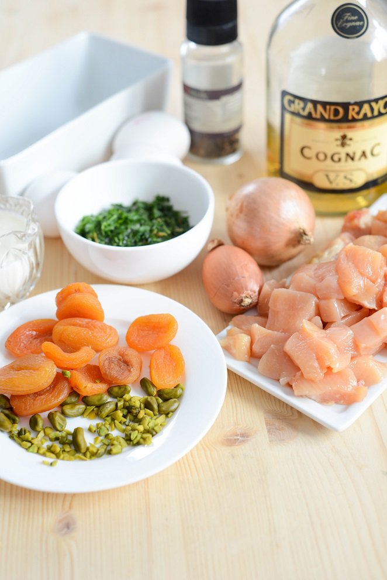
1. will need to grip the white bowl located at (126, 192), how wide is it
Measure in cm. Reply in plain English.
The white bowl located at (126, 192) is roughly 11.3 centimetres across.
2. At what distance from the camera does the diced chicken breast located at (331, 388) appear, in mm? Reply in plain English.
The diced chicken breast located at (331, 388) is at a depth of 598 millimetres.
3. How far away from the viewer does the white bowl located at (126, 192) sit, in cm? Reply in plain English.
In camera coordinates, the white bowl located at (126, 192) has a depth of 75.1 centimetres.
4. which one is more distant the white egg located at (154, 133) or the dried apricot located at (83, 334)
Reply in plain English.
Of the white egg located at (154, 133) and the dried apricot located at (83, 334), the more remote from the camera is the white egg.
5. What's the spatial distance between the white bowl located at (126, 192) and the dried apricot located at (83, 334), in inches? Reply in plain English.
The 3D distance between the white bowl located at (126, 192) and the dried apricot located at (83, 334) comes to 6.5 inches.
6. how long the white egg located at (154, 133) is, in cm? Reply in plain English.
The maximum extent of the white egg located at (154, 133) is roughly 5.9 centimetres.
